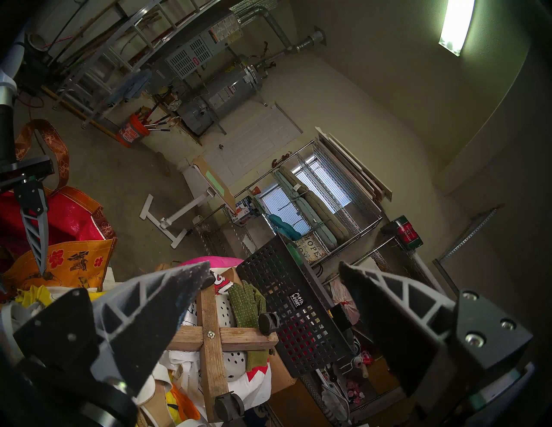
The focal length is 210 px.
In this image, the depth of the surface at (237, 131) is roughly 11 feet.
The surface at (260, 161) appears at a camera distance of 11 feet.
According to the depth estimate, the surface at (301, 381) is 4 feet from the camera.
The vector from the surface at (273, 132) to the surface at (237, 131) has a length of 2 feet.
